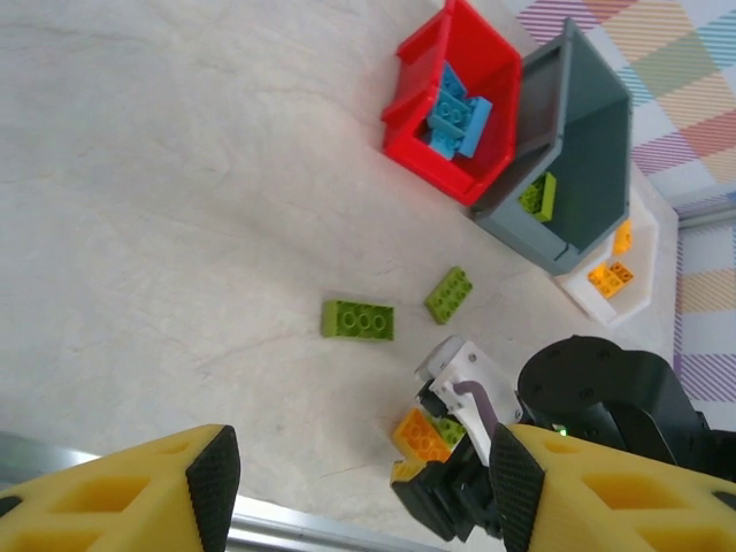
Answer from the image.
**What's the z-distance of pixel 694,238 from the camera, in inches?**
37.2 in

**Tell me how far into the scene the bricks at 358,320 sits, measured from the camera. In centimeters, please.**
38.8 cm

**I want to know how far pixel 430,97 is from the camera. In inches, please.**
16.0 in

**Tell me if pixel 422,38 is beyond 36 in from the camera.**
no

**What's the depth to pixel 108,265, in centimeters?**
30.3 cm

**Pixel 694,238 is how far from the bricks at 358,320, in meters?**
0.907 m

